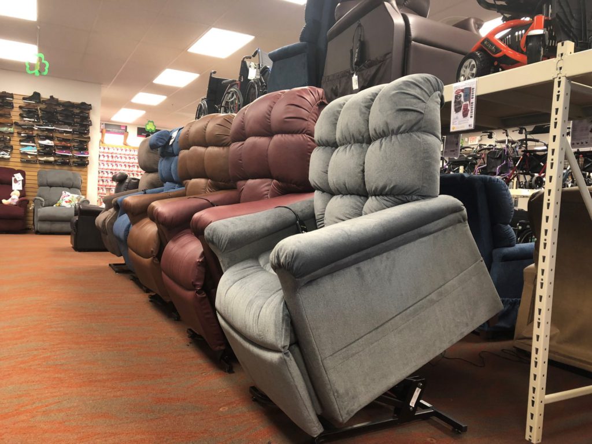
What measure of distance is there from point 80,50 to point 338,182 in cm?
700

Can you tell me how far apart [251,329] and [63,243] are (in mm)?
6174

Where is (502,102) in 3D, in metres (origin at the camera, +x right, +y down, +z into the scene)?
(0.80, -0.46, 1.77)

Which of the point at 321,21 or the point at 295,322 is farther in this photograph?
the point at 321,21

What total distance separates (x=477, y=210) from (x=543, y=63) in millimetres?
1052

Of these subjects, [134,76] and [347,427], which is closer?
[347,427]

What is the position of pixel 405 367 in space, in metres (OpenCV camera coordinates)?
(0.30, 0.40, 1.25)

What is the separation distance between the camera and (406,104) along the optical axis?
4.73 ft

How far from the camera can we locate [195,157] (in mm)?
3299

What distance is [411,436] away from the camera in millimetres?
1379

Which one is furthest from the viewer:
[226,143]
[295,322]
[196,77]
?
[196,77]

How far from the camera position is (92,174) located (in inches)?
364

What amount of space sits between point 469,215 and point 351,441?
1384mm

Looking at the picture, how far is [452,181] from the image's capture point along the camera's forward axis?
2.31m

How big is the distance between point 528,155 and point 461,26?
3.44m

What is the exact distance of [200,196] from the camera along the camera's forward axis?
255 centimetres

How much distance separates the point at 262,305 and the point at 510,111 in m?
1.57

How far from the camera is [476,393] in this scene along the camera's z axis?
1.69m

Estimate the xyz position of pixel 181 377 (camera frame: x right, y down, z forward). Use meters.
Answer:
(-0.46, 0.62, 1.82)

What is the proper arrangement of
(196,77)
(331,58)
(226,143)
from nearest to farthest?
1. (331,58)
2. (226,143)
3. (196,77)

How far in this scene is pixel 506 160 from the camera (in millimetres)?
5281

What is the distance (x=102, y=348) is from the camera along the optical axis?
6.95 ft

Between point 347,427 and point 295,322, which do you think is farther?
point 347,427
